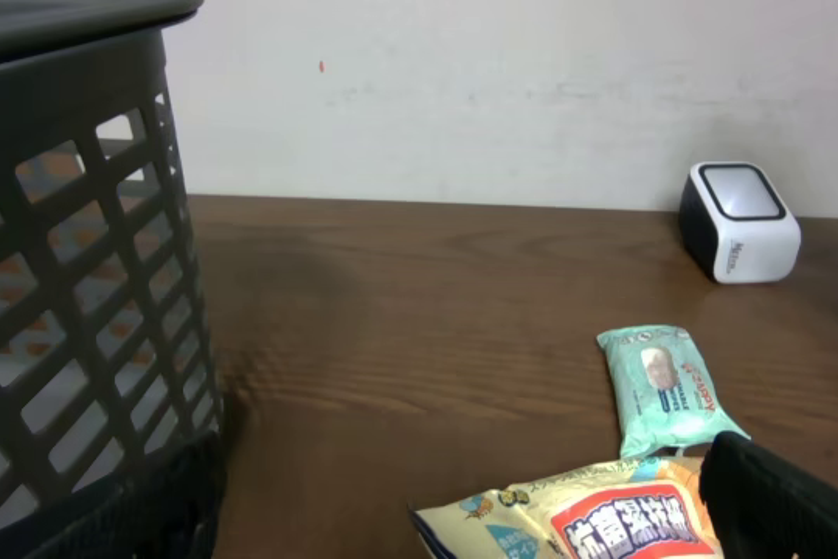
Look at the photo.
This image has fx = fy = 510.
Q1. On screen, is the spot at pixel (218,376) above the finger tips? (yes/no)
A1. Yes.

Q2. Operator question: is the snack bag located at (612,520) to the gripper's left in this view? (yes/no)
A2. No.

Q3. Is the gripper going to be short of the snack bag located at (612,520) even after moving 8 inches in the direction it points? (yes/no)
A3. No.

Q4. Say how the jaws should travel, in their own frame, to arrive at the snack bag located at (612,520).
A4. 3.2 inches right, 6.3 inches down, 4.5 inches forward.

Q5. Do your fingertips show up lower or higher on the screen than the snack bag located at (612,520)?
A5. Higher.

